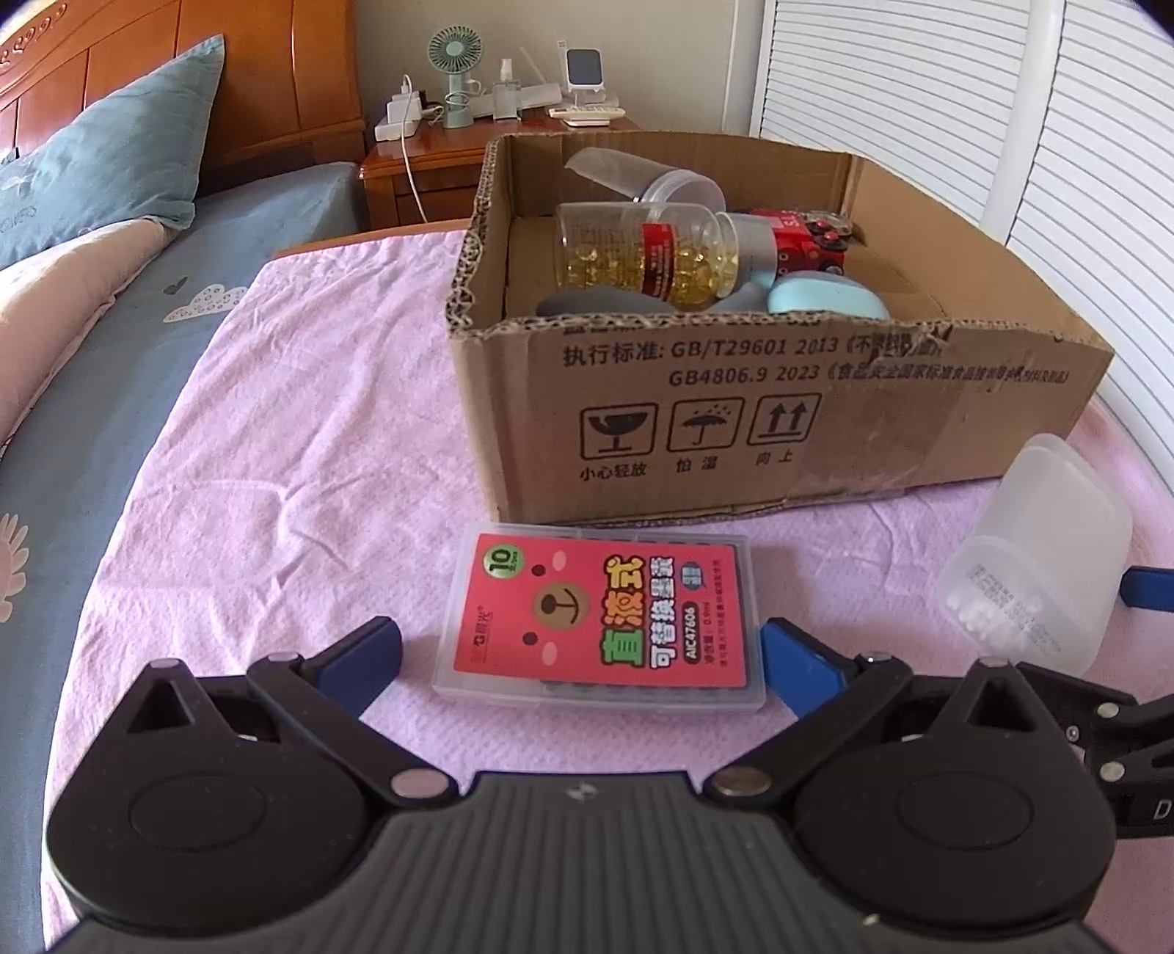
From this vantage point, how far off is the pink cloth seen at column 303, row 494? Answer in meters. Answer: It's 0.183 m away.
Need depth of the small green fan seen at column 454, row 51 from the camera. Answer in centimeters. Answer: The depth is 71.2 cm.
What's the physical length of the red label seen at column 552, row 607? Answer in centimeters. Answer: I make the red label seen at column 552, row 607 about 7.7 cm.
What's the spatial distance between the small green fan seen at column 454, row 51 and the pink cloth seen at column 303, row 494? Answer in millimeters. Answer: Around 951 mm.
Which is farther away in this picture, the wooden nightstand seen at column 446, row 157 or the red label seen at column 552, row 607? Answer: The wooden nightstand lies farther out.
